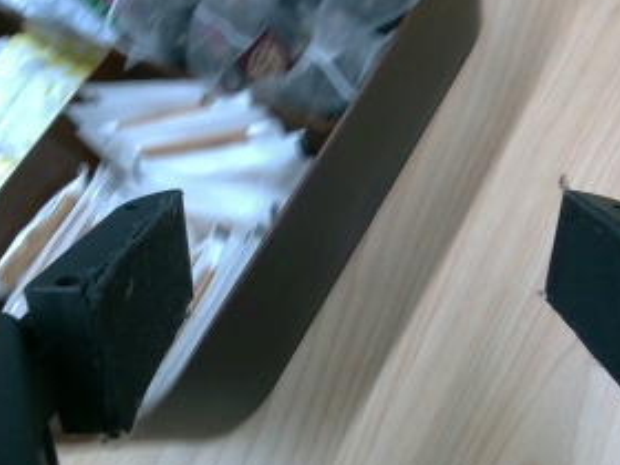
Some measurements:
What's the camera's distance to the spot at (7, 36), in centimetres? Around 28.1 centimetres.
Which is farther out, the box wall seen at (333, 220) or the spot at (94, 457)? The spot at (94, 457) lies farther out.
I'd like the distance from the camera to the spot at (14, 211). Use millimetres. 209 millimetres.
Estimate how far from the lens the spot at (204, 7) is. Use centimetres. Looks like 18.4 centimetres.
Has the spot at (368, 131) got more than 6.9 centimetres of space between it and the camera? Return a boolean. True
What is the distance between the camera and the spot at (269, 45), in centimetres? Close to 17.2 centimetres.
